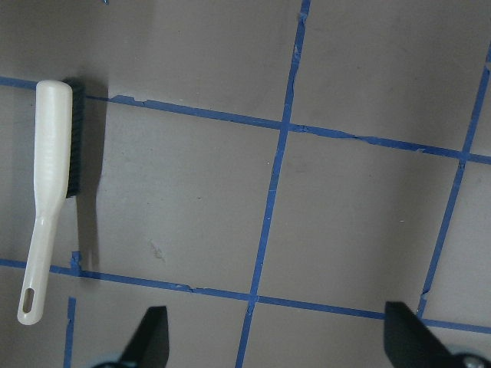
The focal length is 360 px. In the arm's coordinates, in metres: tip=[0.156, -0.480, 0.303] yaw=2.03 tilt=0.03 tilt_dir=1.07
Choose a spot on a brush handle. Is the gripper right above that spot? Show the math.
Brush handle: at (54, 93)
Where the gripper would land: (253, 197)
Offset right in the image ≈ -0.217 m
Offset up in the image ≈ 0.132 m
Image right, in the arm's axes = (cos(yaw), sin(yaw)) = (cos(2.03), sin(2.03)) = (-0.443, 0.896)
Image up, in the arm's axes = (-sin(yaw), cos(yaw)) = (-0.896, -0.443)
Move = offset right × image right + offset up × image up = -0.217 × (-0.443, 0.896) + 0.132 × (-0.896, -0.443) = (-0.022, -0.253) m
Target = tip + move = (0.156, -0.480) + (-0.022, -0.253) = (0.134, -0.733) m
Distance to move = √((-0.022)² + (-0.253)²) = 0.254 m
Lined up (within 0.02 m)? 0.254 ≥ 0.02, so no
